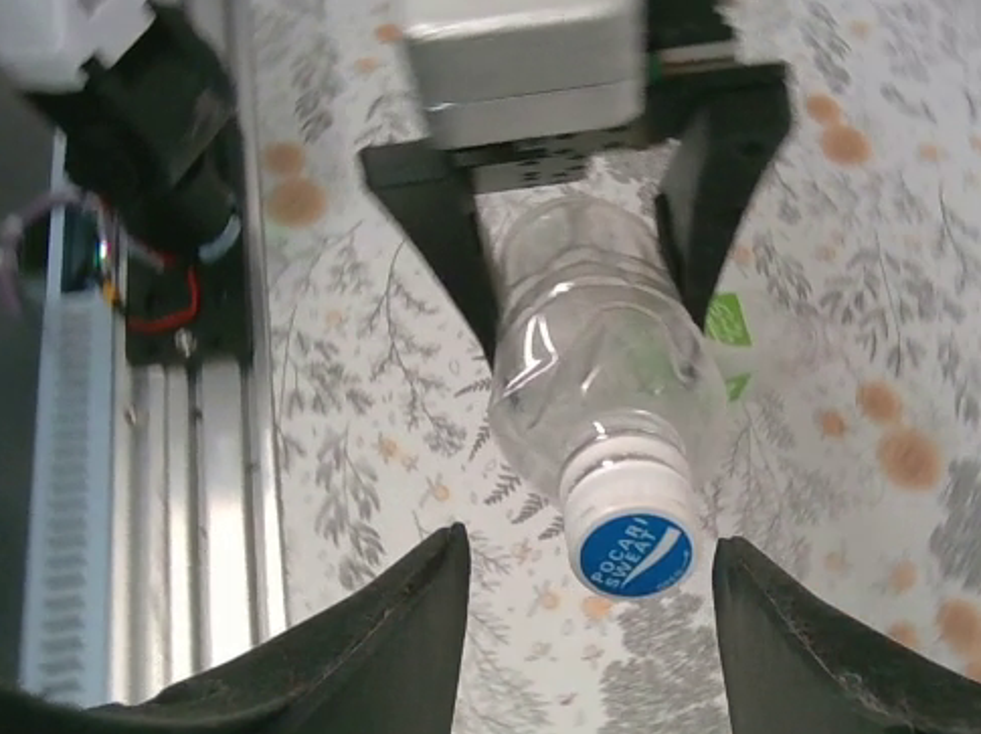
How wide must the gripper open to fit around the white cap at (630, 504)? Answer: Side to side, the width of the white cap at (630, 504) is about 2.9 cm.
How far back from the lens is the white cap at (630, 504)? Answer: The white cap at (630, 504) lies at roughly 16.4 cm from the camera.
